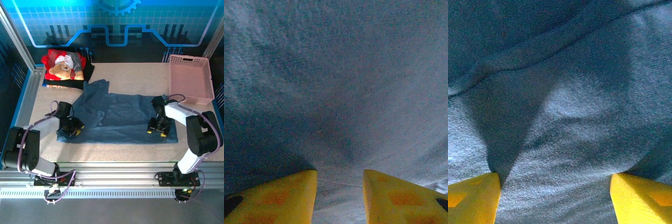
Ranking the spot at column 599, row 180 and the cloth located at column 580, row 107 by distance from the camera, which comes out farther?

the spot at column 599, row 180

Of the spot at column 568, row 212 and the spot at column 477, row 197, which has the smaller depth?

the spot at column 477, row 197

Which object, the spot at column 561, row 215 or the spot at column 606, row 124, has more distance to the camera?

the spot at column 561, row 215

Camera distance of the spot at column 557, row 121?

about 0.072 metres

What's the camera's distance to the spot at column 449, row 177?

about 0.090 metres

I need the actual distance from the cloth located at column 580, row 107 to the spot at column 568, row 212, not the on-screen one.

about 0.070 metres

